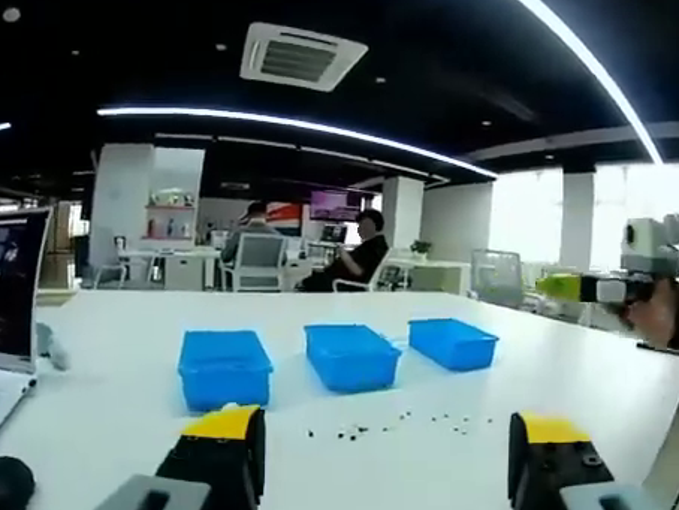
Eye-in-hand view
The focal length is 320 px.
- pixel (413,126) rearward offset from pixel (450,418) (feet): 11.2
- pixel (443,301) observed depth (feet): 3.9
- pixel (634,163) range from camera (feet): 9.1
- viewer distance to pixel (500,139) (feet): 12.1
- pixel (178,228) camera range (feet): 12.0
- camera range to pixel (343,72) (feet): 7.9
